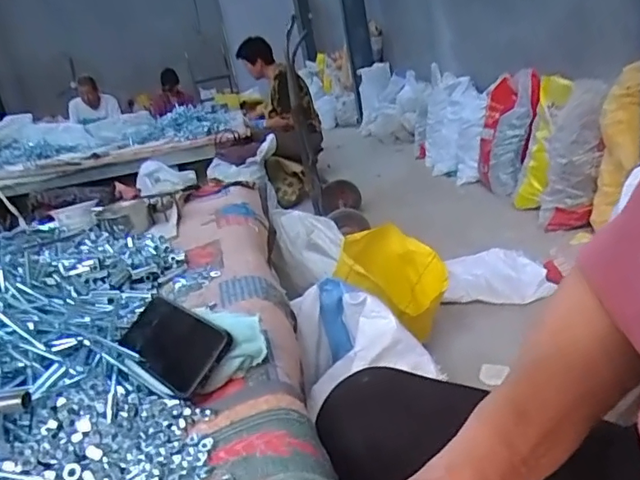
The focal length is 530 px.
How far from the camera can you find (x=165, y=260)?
92.0cm

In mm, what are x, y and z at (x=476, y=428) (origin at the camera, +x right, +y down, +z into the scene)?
(90, 108, 297)

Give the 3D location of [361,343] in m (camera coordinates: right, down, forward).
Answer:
(0.072, 0.175, 0.892)

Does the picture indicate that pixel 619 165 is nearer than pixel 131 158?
Yes

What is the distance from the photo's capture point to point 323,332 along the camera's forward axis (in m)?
0.967

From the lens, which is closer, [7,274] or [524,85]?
[7,274]

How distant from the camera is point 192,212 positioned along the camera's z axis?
1273mm

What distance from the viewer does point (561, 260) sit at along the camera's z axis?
1.106m

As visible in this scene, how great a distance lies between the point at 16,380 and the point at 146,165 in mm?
2085

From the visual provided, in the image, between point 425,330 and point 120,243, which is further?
point 425,330

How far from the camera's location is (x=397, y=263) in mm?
1308

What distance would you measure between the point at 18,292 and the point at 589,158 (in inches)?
69.48

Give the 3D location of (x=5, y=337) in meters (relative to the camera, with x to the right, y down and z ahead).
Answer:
(-0.334, 0.104, 0.582)

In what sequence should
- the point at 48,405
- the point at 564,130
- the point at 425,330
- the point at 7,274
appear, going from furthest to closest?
the point at 564,130, the point at 425,330, the point at 7,274, the point at 48,405

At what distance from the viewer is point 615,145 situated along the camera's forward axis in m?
1.585

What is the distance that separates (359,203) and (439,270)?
159.8cm

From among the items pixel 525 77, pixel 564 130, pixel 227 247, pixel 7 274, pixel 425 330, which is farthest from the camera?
pixel 525 77

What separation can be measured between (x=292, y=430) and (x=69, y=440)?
7.77 inches

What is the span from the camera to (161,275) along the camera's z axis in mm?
881

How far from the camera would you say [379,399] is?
21.10 inches

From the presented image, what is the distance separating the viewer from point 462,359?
139.6cm

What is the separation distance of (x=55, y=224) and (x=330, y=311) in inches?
27.63

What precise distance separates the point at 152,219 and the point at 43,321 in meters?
0.609
